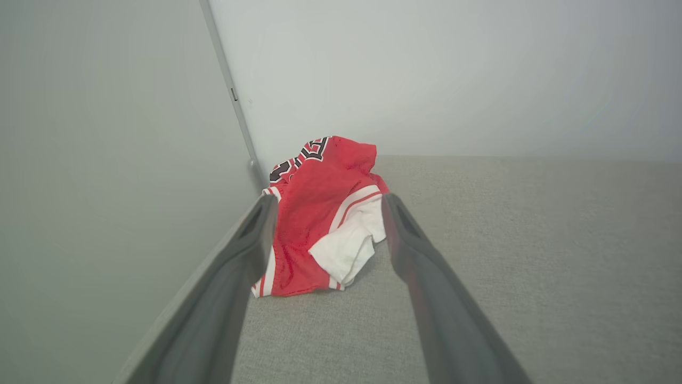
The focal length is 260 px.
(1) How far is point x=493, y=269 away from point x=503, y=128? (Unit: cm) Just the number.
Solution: 48.4
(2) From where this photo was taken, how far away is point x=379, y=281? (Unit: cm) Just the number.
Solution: 25.9
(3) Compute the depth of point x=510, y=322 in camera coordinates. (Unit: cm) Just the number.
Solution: 20.8
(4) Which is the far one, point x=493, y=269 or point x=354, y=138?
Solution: point x=354, y=138
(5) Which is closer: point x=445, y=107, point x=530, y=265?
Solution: point x=530, y=265
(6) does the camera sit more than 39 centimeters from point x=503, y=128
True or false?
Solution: True.
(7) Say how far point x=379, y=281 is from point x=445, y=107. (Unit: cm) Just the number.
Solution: 51.1
